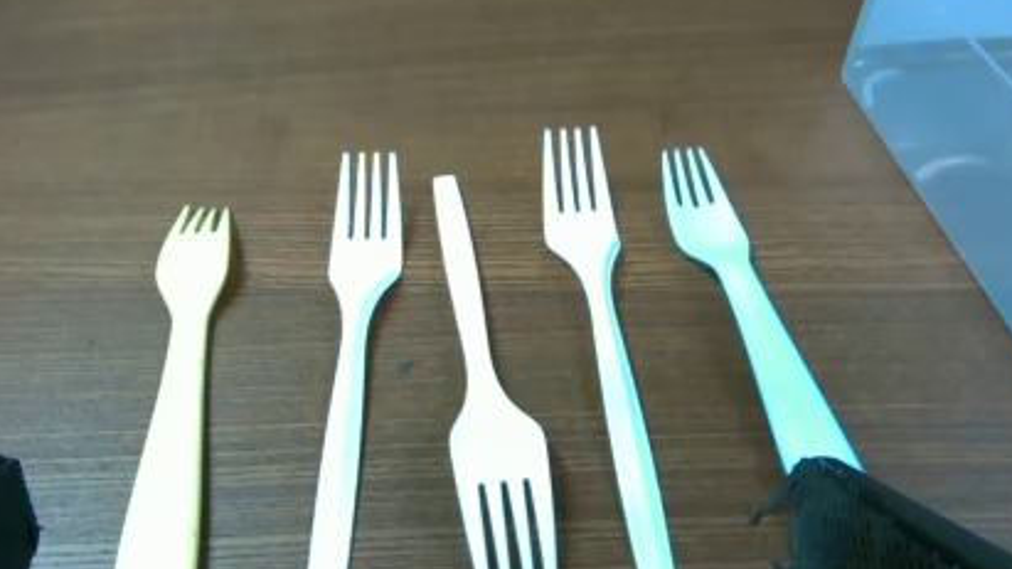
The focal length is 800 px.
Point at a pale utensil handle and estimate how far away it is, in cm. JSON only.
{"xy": [158, 545], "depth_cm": 22.2}
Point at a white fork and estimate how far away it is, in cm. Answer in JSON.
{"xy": [368, 225], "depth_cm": 31.1}
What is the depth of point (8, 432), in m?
0.255
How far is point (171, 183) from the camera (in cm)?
33.5
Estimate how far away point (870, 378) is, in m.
0.253
